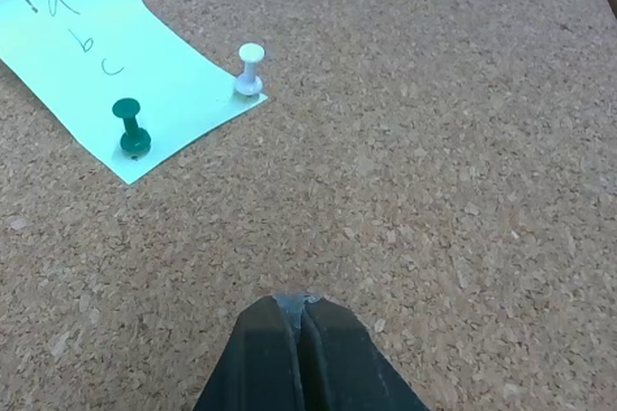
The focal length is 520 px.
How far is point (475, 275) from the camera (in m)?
0.112
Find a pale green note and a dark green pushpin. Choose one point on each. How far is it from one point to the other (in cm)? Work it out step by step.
Pale green note: pixel (78, 33), depth ≈ 16.9 cm
Dark green pushpin: pixel (136, 141), depth ≈ 13.1 cm
Difference in the image plane ≈ 5.3 cm
Depth difference = 16.9 - 13.1 = 3.8 cm
Total distance = sqrt(difference in the image plane^2 + depth difference^2) = sqrt(5.3^2 + 3.8^2) = 6.5 cm
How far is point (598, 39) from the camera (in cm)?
16.4
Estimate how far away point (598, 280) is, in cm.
11.0
